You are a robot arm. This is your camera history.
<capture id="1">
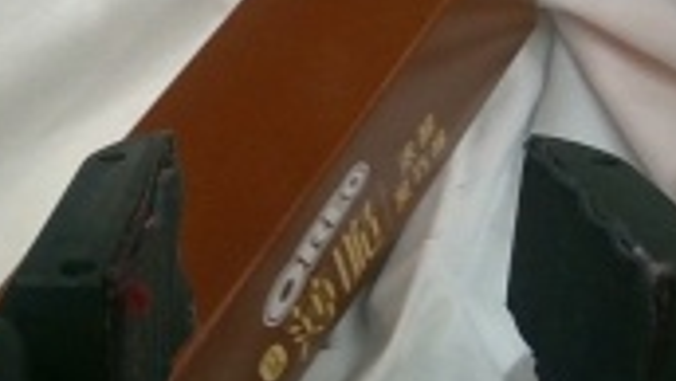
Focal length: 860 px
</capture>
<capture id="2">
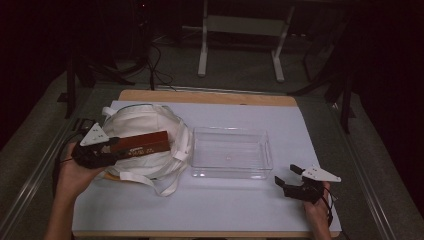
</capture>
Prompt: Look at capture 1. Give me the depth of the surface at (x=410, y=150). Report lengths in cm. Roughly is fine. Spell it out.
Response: twenty-one centimetres

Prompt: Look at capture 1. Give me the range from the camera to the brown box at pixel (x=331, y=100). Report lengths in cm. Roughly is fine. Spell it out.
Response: nineteen centimetres

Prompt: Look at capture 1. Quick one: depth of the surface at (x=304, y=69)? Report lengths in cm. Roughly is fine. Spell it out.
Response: nineteen centimetres

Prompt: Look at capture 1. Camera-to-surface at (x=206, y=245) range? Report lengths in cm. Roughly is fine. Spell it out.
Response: seventeen centimetres

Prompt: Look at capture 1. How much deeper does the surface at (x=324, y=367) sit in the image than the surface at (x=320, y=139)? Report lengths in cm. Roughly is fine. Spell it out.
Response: three centimetres

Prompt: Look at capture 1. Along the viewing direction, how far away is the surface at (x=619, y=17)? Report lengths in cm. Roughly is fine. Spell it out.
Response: twenty-five centimetres

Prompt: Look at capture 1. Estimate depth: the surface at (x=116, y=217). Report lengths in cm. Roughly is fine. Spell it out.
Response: nine centimetres

